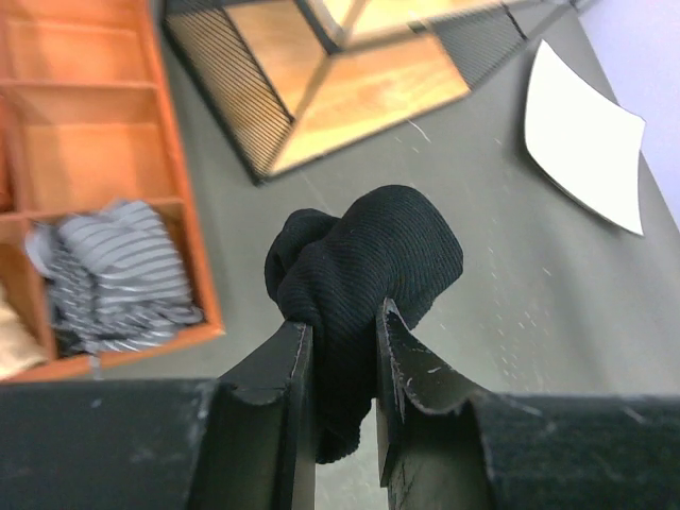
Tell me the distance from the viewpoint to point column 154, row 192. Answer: 29.8 cm or so.
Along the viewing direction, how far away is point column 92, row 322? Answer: 22.7 cm or so.
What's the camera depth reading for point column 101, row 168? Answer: Roughly 28.9 cm.
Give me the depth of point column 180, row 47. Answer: That's 33.8 cm.
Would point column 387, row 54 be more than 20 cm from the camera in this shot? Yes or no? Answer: yes
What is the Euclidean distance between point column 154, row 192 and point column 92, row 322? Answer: About 10.9 cm, straight-line.
